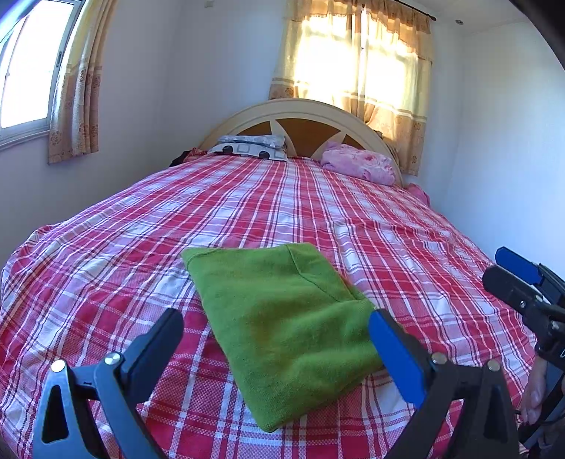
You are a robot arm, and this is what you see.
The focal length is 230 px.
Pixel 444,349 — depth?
22.5 cm
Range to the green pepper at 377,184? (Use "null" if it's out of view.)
null
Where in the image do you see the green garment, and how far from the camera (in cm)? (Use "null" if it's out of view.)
285,327, 21.5 cm
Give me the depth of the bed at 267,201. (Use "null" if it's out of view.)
69.1 cm
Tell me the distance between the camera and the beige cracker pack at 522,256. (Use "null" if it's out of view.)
null
